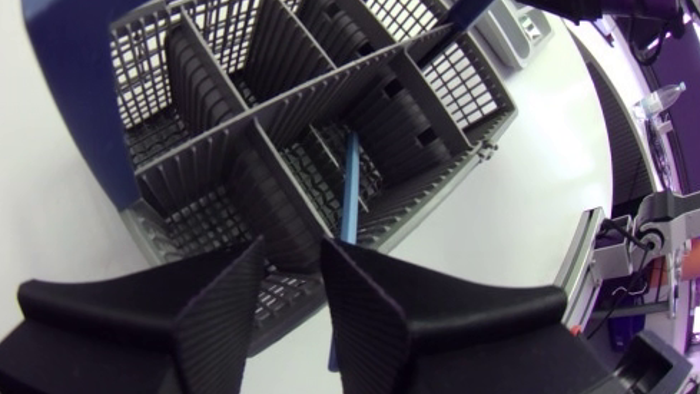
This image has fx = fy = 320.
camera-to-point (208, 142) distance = 113 mm
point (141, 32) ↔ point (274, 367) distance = 228 mm
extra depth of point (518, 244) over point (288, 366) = 131 mm
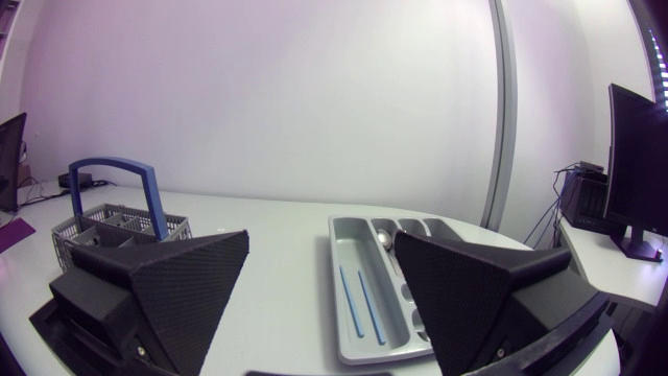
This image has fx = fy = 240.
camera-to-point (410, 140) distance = 789 mm
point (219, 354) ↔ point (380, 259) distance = 292 mm
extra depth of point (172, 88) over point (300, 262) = 283 mm
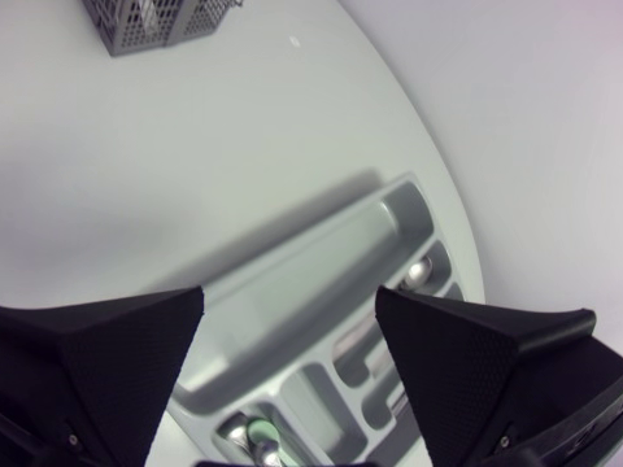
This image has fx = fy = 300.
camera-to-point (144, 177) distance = 216 mm
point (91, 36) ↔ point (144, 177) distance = 192 mm
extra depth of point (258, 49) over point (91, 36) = 140 mm
